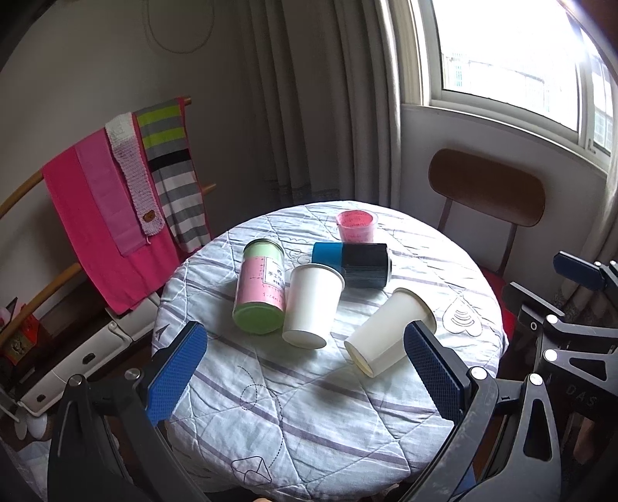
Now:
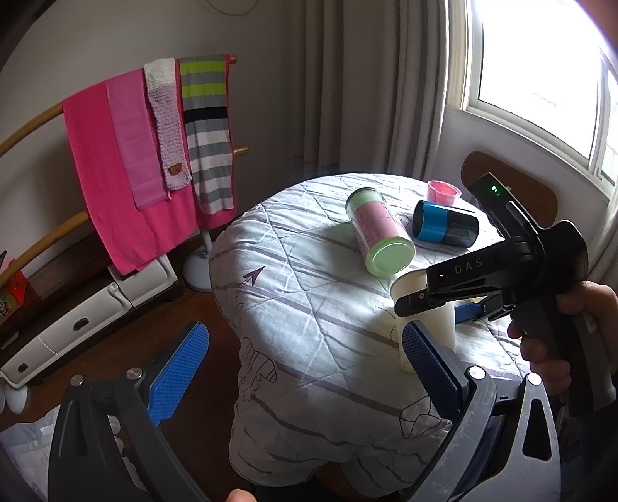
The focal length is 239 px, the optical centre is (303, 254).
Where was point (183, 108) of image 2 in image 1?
[147, 158]
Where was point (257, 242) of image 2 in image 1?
[171, 300]
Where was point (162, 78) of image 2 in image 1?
[122, 135]
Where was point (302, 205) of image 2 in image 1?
[216, 258]
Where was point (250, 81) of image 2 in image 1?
[215, 114]
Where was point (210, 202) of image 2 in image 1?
[187, 241]
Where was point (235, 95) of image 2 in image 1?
[197, 132]
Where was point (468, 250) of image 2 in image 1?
[384, 292]
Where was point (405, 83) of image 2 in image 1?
[354, 90]
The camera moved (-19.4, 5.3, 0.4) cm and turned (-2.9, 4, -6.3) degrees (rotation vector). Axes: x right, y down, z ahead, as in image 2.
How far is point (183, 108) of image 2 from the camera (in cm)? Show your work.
In image 1: (147, 158)
Lens distortion: too large to triangulate
Depth by eye ≈ 71.0 cm
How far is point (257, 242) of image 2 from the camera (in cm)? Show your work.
In image 1: (171, 300)
Lens distortion: too large to triangulate
Depth by eye ≈ 34.3 cm
